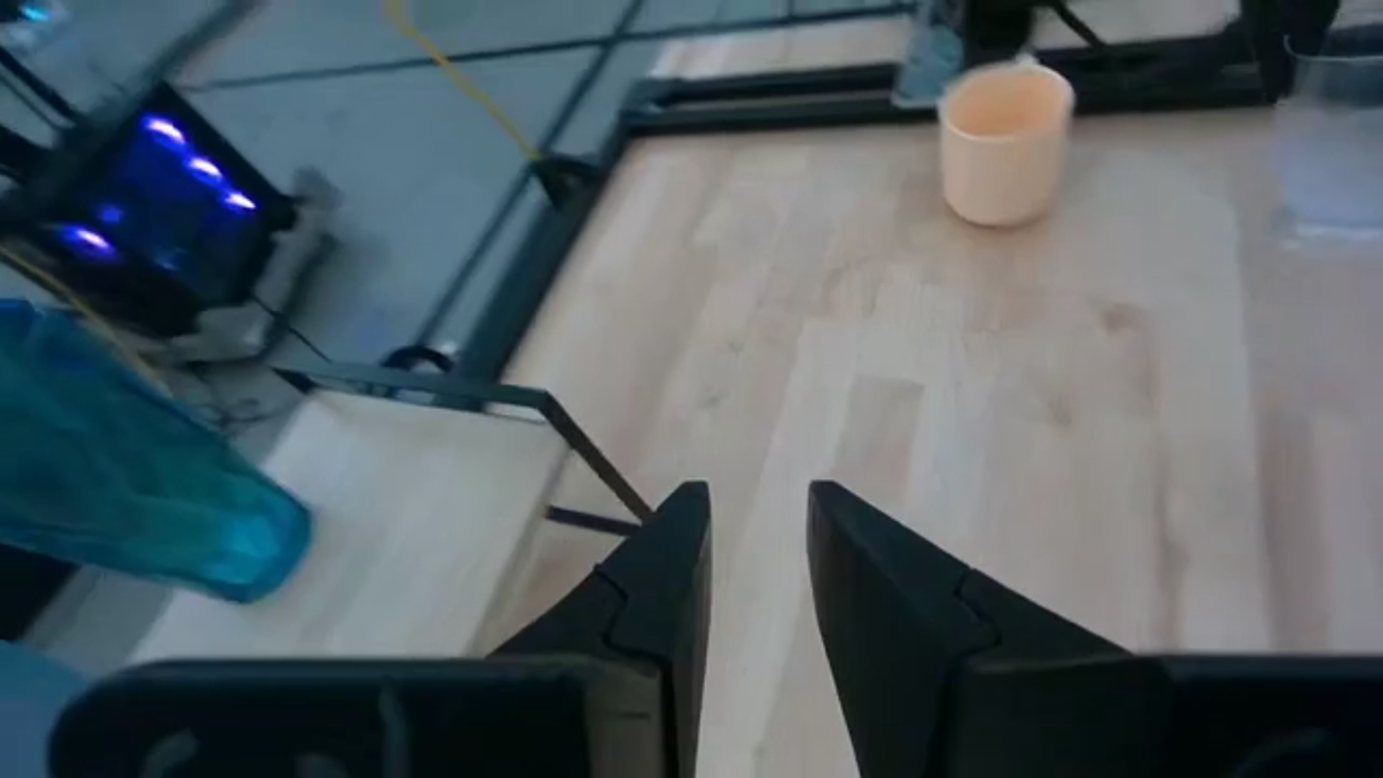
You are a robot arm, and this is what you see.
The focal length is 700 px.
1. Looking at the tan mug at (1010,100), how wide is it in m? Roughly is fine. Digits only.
0.08
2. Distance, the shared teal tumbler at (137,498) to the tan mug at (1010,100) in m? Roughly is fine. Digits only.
0.58
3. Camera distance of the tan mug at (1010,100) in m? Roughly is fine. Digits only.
0.51
